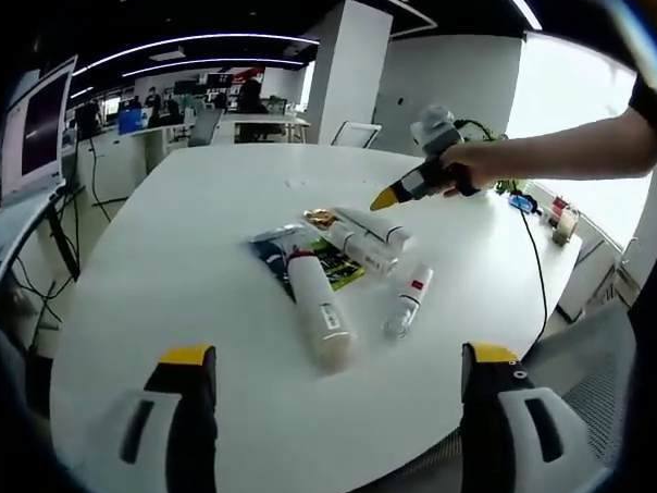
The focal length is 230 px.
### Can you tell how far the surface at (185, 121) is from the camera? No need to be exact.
1.8 metres.

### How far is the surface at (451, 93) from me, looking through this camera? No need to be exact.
2.1 metres.

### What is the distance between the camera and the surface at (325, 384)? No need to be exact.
0.2 metres.

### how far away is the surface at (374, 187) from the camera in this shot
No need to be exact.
0.7 metres.

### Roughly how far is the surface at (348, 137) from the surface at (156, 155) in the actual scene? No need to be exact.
2.3 metres.

